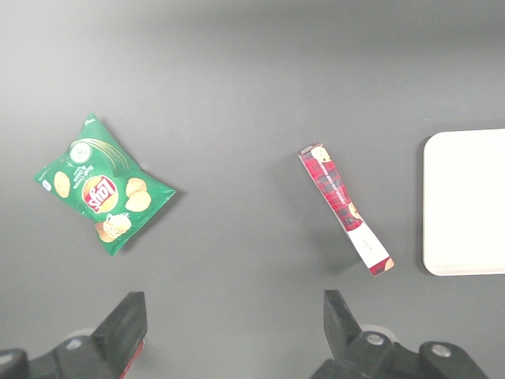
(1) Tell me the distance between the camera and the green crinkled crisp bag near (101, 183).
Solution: 50.9 cm.
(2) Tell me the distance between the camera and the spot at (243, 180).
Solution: 57.6 cm.
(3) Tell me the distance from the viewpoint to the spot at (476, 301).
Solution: 58.2 cm.
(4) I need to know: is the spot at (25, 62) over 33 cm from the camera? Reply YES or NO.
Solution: YES.
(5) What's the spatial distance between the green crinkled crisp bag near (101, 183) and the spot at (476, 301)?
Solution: 71.9 cm.
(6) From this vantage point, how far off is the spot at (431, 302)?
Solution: 58.7 cm.
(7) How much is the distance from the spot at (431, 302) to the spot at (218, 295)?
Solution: 41.5 cm.
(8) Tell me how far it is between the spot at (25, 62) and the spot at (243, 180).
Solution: 44.8 cm.
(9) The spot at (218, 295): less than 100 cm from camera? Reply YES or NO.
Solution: YES.
